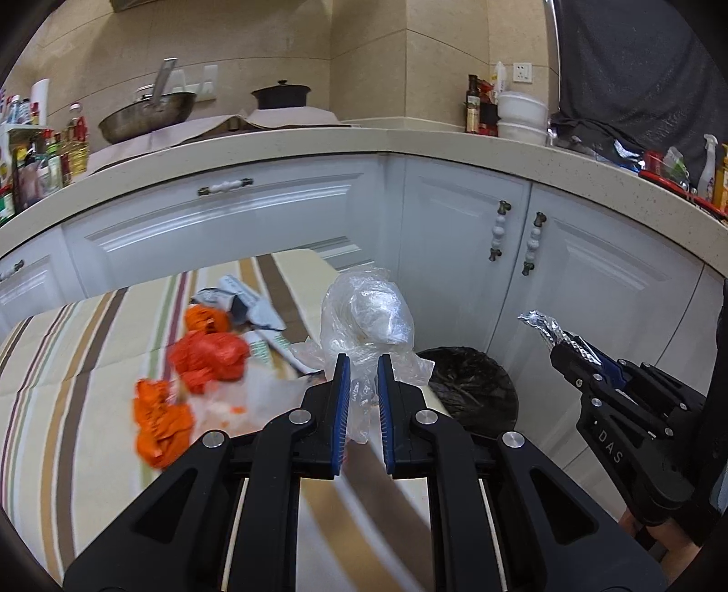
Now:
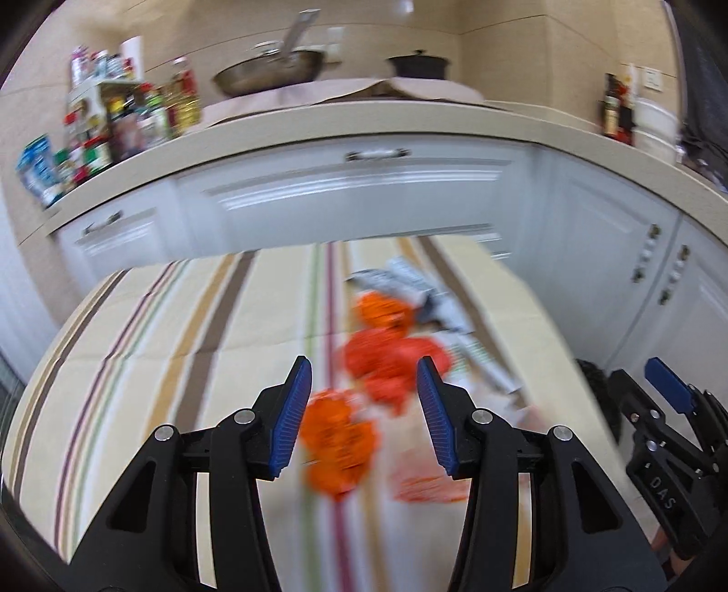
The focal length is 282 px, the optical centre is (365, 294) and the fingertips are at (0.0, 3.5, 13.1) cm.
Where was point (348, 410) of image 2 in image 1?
[163, 394]
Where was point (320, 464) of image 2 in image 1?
[141, 435]
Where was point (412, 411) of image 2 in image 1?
[216, 394]
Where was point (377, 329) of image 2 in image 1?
[190, 331]
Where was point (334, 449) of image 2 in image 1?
[149, 423]
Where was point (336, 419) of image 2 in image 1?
[150, 399]
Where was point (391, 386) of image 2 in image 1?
[199, 376]
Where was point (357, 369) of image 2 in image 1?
[178, 366]
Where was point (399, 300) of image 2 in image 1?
[215, 307]
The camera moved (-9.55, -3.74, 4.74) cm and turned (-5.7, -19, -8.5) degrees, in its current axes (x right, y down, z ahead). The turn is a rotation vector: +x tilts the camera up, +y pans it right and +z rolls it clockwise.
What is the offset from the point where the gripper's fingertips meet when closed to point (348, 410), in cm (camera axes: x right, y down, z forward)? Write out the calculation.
Same point in image 1: (163, 394)
Lens distortion: too large to triangulate
Estimated depth ≈ 16.8 cm
Right of the camera ≈ -1.1 cm
Down from the camera ≈ 7.4 cm
Offset = (right, down, depth) - fingertips = (-1.1, 7.4, 16.8) - (0.0, 3.5, 13.1) = (-1.1, 3.9, 3.7) cm
Would closing now pinch that exact spot? no
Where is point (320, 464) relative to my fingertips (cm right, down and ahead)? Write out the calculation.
Same point in image 1: (141, 435)
Lens distortion: too large to triangulate
Estimated depth ≈ 14.6 cm
Right of the camera ≈ -2.7 cm
Down from the camera ≈ 10.2 cm
Offset = (right, down, depth) - fingertips = (-2.7, 10.2, 14.6) - (0.0, 3.5, 13.1) = (-2.7, 6.7, 1.5) cm
Would closing now pinch that exact spot? no
